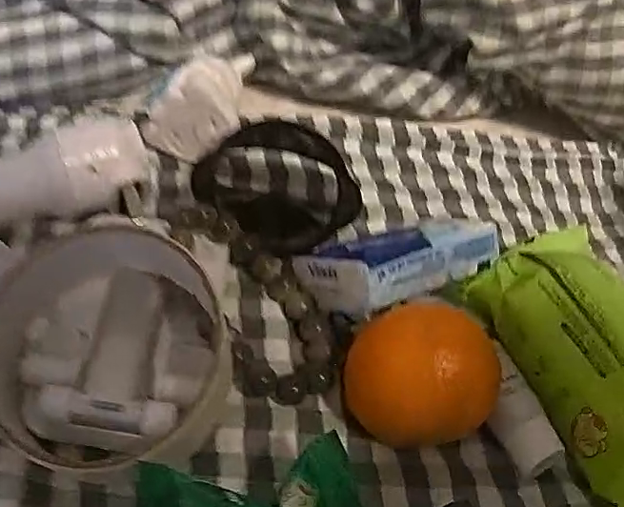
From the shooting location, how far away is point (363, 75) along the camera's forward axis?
0.342m

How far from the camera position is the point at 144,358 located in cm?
18.9

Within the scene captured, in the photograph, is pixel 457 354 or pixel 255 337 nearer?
pixel 457 354

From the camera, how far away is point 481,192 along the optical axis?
1.066 feet

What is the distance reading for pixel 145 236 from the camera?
185 mm

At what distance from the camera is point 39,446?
16.5cm

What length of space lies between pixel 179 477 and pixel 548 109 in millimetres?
350

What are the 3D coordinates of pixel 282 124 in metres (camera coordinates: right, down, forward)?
(-0.011, -0.054, 0.242)

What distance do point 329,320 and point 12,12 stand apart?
0.798 ft

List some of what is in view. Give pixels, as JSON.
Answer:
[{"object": "black hair band", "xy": [279, 191]}]

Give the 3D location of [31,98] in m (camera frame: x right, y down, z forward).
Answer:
(-0.156, -0.094, 0.305)

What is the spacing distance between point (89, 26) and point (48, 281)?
18.2 cm

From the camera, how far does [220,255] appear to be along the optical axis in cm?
24.1

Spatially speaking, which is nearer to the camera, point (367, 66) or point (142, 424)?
point (142, 424)

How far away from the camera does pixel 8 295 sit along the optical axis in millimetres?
175

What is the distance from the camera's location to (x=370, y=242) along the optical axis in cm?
22.5

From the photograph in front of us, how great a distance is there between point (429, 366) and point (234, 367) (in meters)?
0.072

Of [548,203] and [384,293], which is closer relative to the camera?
[384,293]
